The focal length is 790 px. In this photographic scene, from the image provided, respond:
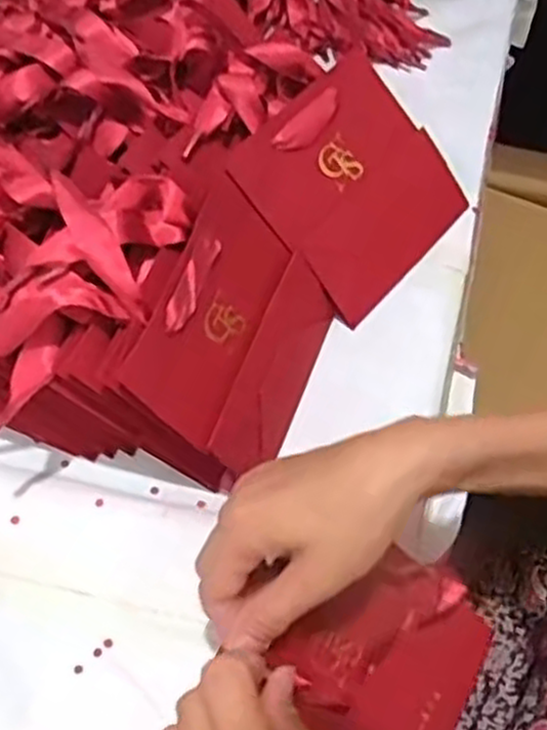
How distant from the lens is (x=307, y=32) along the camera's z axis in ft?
2.122

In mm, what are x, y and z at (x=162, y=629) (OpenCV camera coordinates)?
(-61, 147, 447)

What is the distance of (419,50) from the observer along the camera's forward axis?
2.109ft

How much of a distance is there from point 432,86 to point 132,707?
49.9 centimetres

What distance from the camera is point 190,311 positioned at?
0.422 meters

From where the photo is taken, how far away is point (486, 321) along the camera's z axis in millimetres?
927

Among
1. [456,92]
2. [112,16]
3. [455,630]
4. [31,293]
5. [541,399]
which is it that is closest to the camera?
[31,293]

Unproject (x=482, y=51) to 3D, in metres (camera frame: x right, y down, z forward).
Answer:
(0.180, -0.269, 0.666)

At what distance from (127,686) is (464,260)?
35.4 centimetres

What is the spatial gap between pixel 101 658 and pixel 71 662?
16 millimetres

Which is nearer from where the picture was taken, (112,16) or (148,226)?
(148,226)

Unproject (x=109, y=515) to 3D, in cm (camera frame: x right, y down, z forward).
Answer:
(-9.5, 8.8, 47.2)

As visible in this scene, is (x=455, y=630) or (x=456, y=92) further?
(x=456, y=92)

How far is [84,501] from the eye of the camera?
47.7cm

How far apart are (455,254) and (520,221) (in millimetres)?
337

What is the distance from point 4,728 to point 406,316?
341mm

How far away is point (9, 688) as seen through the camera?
434 mm

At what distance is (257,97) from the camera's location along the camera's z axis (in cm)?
50.2

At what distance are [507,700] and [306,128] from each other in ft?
1.280

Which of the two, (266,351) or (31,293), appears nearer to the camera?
(31,293)

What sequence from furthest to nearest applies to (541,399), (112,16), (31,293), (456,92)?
(541,399) > (456,92) > (112,16) > (31,293)

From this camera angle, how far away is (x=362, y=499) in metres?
0.340

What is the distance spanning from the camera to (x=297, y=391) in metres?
0.502
